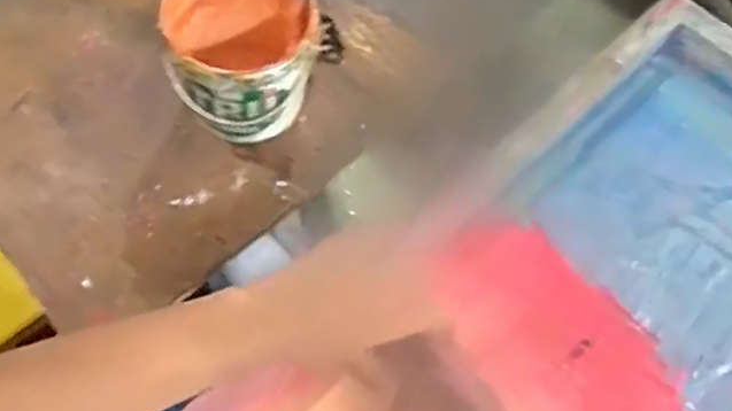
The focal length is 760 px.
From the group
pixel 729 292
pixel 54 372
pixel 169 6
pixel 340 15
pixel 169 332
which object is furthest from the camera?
pixel 340 15

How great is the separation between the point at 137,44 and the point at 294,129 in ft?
0.589

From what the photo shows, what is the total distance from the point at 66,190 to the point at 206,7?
21.3 cm

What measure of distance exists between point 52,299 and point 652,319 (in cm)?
49.9

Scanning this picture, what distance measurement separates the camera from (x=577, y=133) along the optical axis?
73.0 centimetres

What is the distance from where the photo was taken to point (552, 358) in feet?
2.072

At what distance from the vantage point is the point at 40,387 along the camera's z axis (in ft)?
1.243

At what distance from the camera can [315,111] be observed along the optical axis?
27.99 inches

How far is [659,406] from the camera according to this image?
620mm

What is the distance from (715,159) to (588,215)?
13.3 centimetres

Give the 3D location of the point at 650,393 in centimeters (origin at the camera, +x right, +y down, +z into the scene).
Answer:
(21.5, 14.2, 62.1)

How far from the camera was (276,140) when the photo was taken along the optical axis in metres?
0.694

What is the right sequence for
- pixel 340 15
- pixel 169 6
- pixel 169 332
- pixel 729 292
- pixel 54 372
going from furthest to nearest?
pixel 340 15 > pixel 729 292 > pixel 169 6 > pixel 169 332 > pixel 54 372

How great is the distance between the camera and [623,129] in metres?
0.735

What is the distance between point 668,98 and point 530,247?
208 mm

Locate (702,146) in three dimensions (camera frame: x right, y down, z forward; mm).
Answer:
(302, -56, 726)

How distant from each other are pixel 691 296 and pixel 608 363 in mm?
103

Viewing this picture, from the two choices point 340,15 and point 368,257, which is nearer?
point 368,257

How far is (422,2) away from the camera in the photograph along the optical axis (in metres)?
0.853

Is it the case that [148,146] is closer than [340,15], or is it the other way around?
[148,146]

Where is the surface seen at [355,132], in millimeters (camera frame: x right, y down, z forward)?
(-11, -69, 709)

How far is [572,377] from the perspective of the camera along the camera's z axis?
627 mm

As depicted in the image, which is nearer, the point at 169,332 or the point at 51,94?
the point at 169,332
